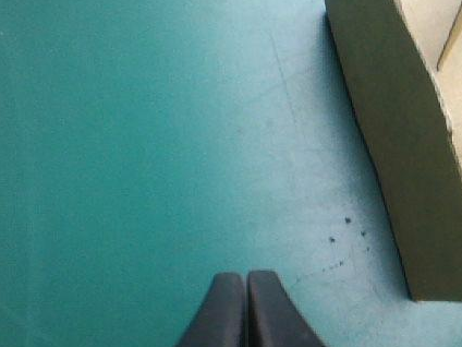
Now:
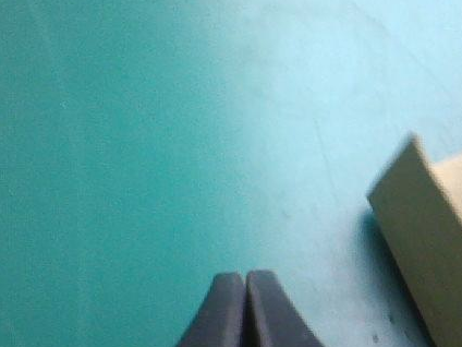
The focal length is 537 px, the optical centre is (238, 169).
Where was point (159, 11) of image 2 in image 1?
out of view
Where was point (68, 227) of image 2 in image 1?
[8, 155]
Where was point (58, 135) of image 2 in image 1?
out of view
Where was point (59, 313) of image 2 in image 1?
[7, 244]
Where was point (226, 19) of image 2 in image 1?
out of view
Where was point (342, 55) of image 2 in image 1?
out of view
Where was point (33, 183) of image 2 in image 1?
out of view
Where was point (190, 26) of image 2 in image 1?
out of view
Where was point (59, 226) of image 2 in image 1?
out of view
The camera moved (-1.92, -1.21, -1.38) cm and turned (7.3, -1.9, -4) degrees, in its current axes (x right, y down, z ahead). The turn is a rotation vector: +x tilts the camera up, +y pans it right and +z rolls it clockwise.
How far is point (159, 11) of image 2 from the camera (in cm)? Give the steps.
Match in image 1: out of view, so can't triangulate
Depth by eye ~ 38.1 cm
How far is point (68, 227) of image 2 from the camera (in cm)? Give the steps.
Match in image 1: (8, 155)
Lens distortion: small
Corrected for the turn = (8, 155) rotated by (-7.3, 1.9, 4) degrees = (27, 208)
Disparity in x = 27 - 68 = -41 px
Pixels from centre = 27 - 238 = -211 px
Depth = (focal length * move right - pixels from centre * move ahead) / disparity = (537 * (-1.92) - (-211) * (-1.38)) / (-41) = (-1031.04 - 291.18) / (-41) = -1322.22 / (-41) = 32.2 cm
